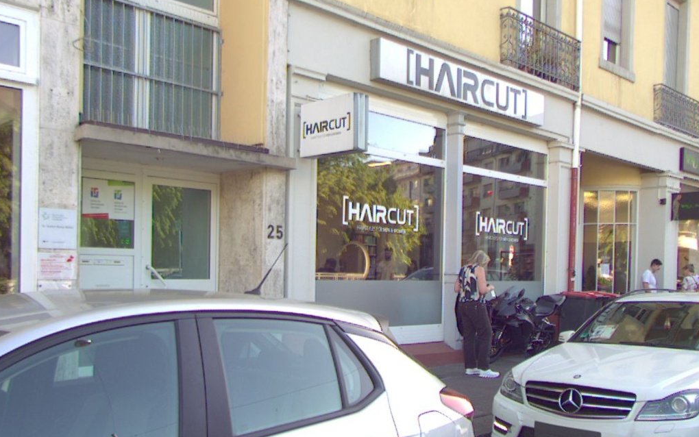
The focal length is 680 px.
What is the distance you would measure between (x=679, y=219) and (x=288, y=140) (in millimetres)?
11485

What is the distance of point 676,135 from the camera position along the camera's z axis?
1597 centimetres

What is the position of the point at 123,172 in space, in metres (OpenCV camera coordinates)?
(-2.50, -0.48, 7.40)

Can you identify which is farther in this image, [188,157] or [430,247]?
[430,247]

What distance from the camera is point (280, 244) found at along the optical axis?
7836mm

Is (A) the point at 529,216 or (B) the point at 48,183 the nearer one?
(B) the point at 48,183

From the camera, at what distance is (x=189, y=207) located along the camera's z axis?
29.0 ft

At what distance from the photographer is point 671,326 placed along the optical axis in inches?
299

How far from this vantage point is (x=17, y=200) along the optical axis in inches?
235

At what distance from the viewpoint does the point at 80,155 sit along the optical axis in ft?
20.2

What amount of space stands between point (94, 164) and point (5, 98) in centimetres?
106

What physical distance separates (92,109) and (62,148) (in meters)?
0.50

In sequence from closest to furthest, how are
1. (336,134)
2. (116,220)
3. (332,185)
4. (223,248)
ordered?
(116,220)
(336,134)
(223,248)
(332,185)

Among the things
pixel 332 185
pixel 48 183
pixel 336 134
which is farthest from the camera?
pixel 332 185

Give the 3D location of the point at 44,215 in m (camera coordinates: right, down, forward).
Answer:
(-2.74, -0.03, 5.92)

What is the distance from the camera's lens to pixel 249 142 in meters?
7.92

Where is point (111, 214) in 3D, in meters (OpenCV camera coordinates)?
(-2.60, -0.05, 7.27)

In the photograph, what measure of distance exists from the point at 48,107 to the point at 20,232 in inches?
43.5

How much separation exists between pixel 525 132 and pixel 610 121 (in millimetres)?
2650

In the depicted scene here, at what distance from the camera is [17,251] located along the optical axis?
588 cm

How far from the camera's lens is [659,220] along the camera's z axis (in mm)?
15866

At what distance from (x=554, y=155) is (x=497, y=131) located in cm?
169

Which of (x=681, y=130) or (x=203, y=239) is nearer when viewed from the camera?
(x=203, y=239)
